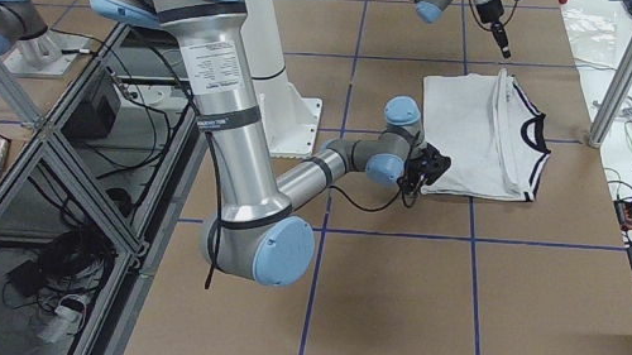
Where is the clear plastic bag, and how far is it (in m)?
(597, 37), 1.969 m
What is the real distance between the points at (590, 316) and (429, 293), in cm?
38.8
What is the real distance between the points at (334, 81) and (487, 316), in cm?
100.8
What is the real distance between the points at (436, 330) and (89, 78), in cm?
162.2
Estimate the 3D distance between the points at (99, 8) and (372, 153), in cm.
55.0
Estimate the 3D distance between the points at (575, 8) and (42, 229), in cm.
266.0
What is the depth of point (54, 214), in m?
2.199
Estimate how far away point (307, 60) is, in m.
1.708
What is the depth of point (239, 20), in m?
0.623
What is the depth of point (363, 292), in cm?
114.7
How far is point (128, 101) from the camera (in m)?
2.672
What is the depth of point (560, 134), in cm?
148.3
